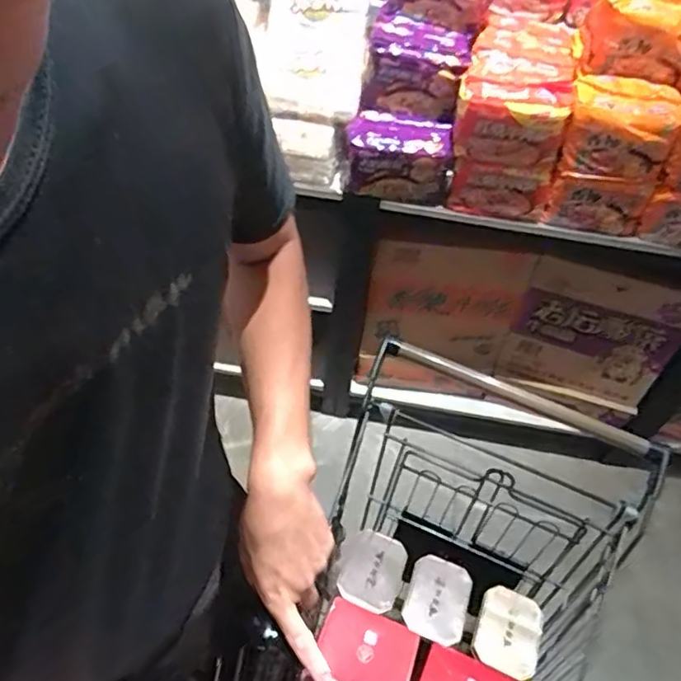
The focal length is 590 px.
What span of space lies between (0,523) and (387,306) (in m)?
1.244

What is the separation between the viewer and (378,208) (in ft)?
3.983

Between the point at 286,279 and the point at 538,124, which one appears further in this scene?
the point at 538,124

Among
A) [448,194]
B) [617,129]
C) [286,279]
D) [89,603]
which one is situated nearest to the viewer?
[89,603]

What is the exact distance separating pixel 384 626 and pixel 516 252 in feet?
2.697

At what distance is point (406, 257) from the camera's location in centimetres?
132.8

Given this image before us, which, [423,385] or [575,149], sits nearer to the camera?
[575,149]

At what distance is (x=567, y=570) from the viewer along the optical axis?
883 millimetres

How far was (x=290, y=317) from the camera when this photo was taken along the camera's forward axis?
546mm

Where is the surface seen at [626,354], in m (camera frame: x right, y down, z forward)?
(0.701, 0.035, 1.433)

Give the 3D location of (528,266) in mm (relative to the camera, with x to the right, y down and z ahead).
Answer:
(424, -166, 1317)

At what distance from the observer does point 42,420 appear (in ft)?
0.925

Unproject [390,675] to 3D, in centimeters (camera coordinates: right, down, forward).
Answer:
(6.8, 45.8, 80.1)

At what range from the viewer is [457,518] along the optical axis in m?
0.932

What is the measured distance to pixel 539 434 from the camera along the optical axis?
1596 mm

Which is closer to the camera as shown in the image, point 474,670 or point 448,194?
point 474,670

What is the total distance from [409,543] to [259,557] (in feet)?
1.688

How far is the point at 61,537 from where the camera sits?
0.347 m

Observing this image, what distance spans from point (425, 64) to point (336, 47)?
224 mm

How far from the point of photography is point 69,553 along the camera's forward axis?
1.190 ft

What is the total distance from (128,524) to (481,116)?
0.922 metres

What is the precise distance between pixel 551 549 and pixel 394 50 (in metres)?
0.918

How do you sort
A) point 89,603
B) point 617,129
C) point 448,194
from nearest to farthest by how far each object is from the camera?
1. point 89,603
2. point 617,129
3. point 448,194
